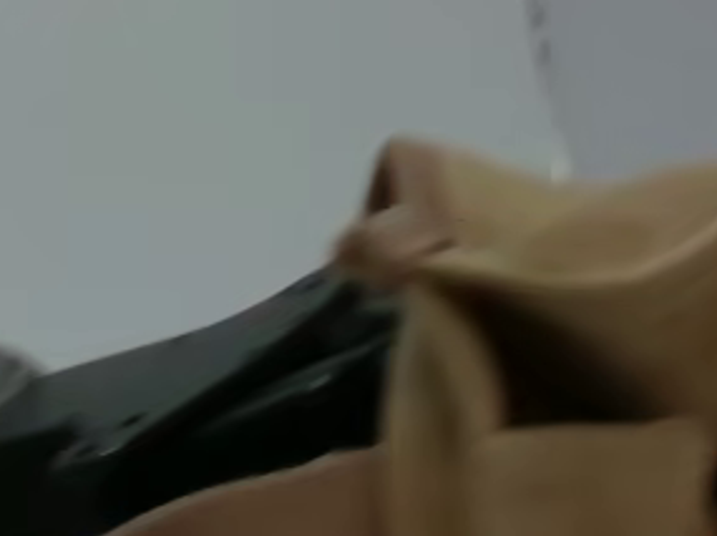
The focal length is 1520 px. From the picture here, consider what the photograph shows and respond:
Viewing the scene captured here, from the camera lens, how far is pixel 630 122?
848 millimetres

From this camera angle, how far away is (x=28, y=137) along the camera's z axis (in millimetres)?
801

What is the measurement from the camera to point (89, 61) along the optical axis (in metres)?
0.805

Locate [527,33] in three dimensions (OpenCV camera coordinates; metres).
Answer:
(0.098, -0.137, 0.892)

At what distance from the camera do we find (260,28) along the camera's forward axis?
2.741 ft

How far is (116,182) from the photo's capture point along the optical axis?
822mm

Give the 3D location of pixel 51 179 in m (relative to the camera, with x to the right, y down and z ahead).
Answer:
(-0.165, -0.047, 0.809)

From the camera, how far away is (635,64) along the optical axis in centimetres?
83.0

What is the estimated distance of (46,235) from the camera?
813mm

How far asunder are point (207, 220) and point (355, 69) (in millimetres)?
121

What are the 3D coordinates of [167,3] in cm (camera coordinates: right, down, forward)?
(-10.3, -14.3, 81.5)

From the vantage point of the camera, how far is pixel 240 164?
2.773 ft

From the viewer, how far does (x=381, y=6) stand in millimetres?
858
